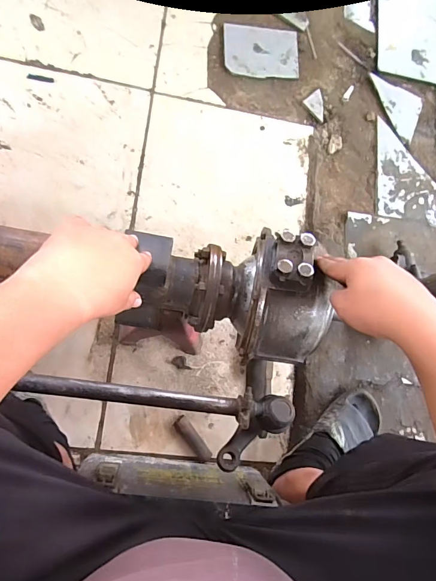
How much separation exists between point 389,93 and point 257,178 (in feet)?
1.32

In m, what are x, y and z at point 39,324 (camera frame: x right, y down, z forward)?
(-0.132, 0.025, 0.282)

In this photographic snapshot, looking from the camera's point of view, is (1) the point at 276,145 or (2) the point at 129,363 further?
(1) the point at 276,145

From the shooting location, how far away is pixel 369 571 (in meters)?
0.41

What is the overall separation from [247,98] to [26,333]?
810 millimetres

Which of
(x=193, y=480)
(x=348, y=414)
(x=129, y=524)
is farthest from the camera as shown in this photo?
(x=348, y=414)

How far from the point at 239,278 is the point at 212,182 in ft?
1.38

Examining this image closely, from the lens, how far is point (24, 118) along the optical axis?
79.4 centimetres

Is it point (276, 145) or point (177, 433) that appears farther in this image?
point (276, 145)

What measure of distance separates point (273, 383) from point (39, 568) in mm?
569

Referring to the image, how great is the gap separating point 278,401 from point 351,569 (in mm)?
192

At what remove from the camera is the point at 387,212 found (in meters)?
0.92

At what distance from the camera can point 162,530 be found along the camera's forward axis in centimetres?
46.1

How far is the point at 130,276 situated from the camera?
366mm

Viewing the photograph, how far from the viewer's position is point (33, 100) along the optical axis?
0.80 metres

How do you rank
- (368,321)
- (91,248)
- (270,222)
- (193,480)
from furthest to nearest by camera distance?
(270,222), (193,480), (368,321), (91,248)

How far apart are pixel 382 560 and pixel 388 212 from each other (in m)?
0.74

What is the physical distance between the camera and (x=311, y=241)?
1.527ft

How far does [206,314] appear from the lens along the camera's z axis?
499 mm

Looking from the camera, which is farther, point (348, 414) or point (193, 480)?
point (348, 414)

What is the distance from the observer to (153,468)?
69.6 centimetres

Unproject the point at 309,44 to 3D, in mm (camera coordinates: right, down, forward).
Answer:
(222, -598, 928)

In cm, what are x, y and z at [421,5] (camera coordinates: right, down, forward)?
(52.0, -72.8, 97.7)
